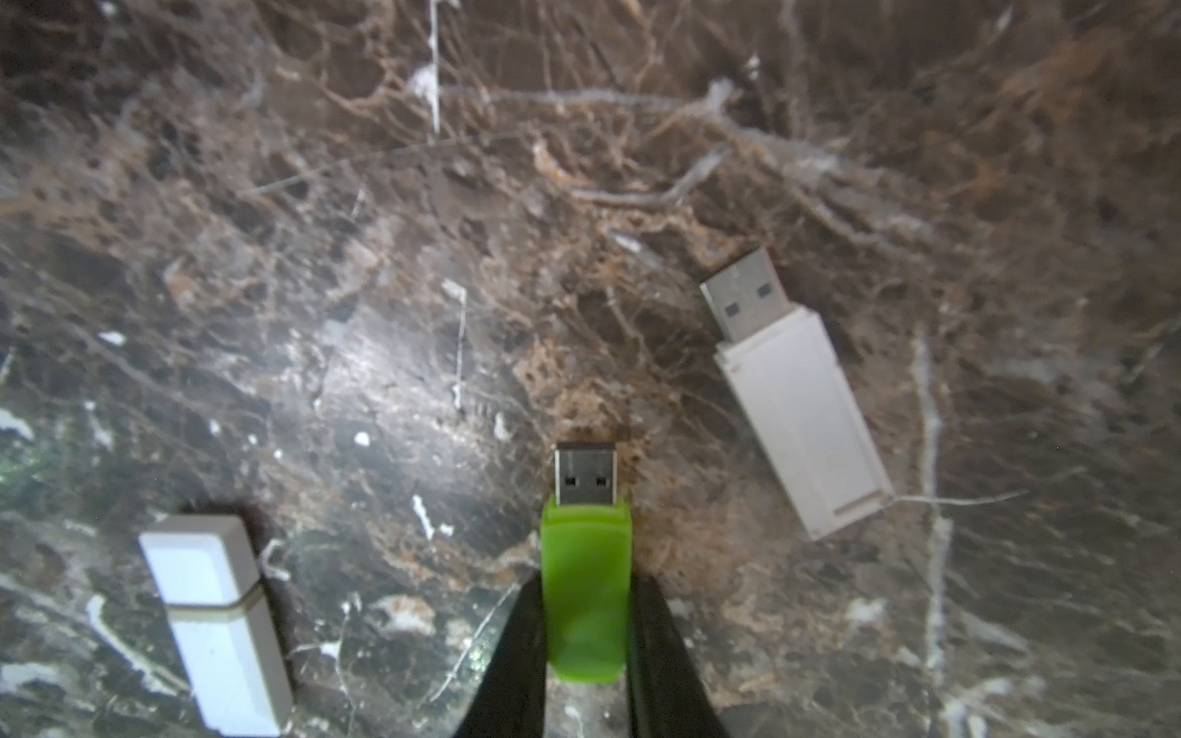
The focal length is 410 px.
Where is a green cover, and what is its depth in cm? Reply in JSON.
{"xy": [584, 531], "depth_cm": 8.2}
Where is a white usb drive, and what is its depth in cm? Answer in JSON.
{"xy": [777, 357], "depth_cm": 7.3}
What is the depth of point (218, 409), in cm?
8.6
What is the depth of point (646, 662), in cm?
6.9
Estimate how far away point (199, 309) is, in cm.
8.0
